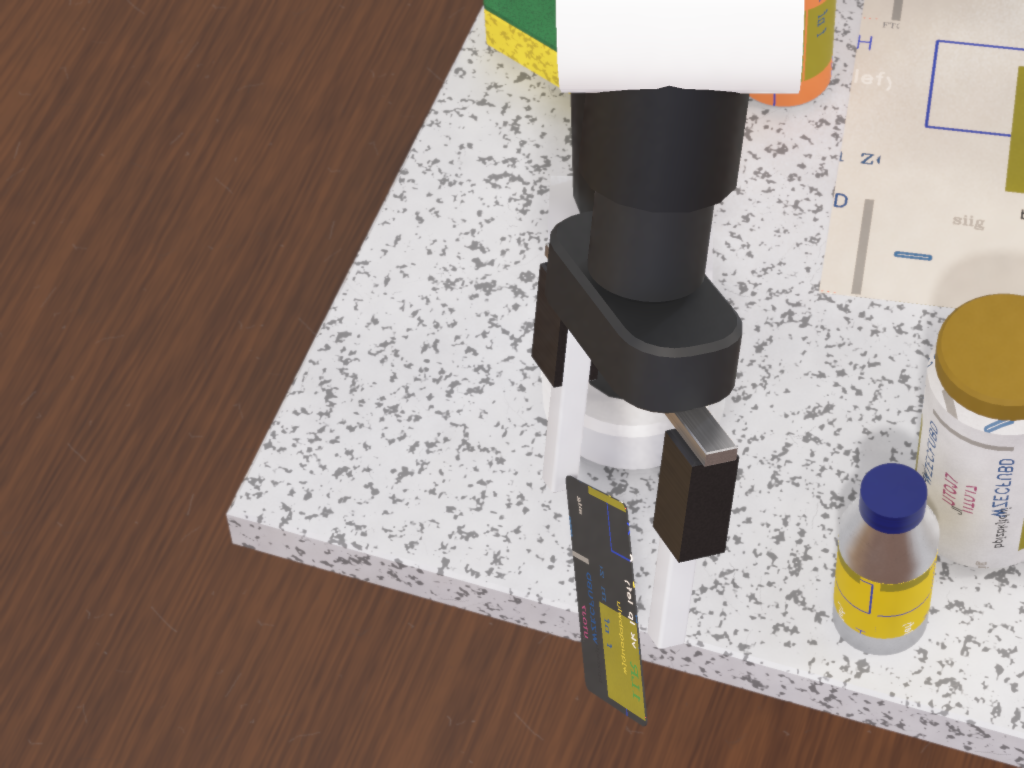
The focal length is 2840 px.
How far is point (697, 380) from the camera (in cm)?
94.7
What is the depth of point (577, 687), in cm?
204.0
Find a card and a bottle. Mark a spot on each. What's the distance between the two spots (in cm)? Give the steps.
Card: at (606, 598), depth ≈ 105.7 cm
Bottle: at (886, 562), depth ≈ 128.0 cm
Difference across the image ≈ 13.4 cm
Depth difference = 128.0 − 105.7 = 22.3 cm
Total distance = √(difference across the image² + depth difference²) = √(13.4² + 22.3²) = 26.0 cm
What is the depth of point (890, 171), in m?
1.520
